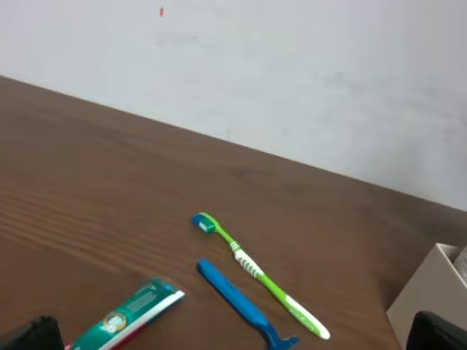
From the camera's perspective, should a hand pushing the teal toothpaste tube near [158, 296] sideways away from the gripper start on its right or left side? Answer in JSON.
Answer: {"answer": "right"}
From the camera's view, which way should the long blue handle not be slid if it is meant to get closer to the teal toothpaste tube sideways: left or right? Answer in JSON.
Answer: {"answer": "right"}
